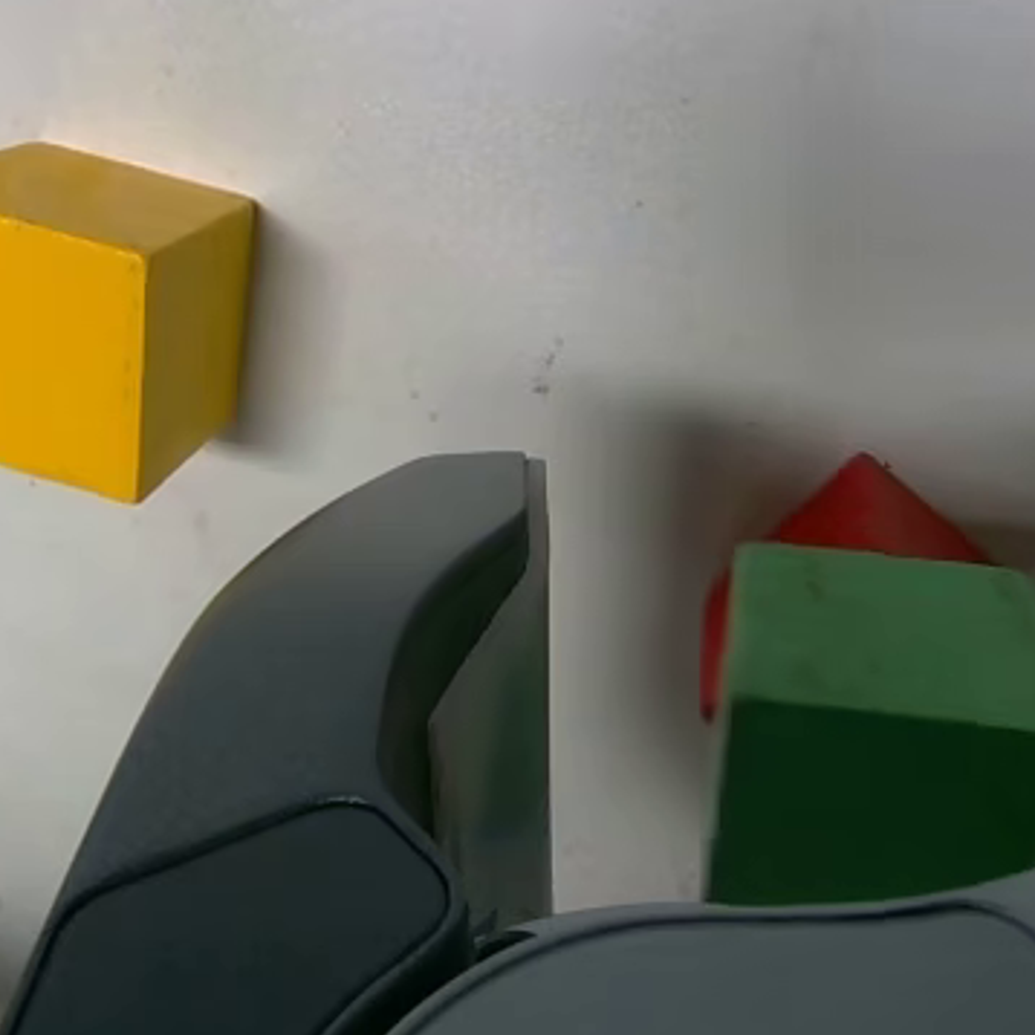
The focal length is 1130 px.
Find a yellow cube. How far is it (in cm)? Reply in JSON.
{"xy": [67, 287], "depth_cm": 15.9}
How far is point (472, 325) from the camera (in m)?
0.19
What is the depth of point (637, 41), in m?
0.16
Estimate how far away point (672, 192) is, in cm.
17.3
